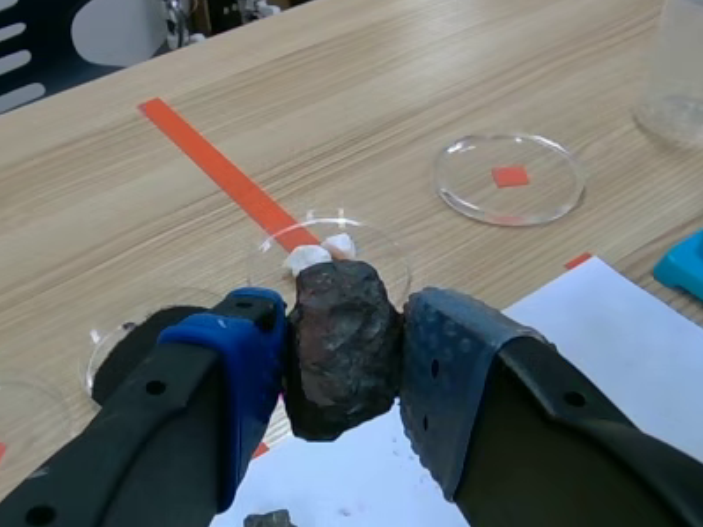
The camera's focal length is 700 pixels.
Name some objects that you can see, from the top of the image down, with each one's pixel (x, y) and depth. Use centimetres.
- red tape strip: [229, 178]; 46.1 cm
- clear glass dish: [503, 178]; 43.5 cm
- white stone: [303, 256]; 38.5 cm
- clear glass dish: [266, 263]; 40.2 cm

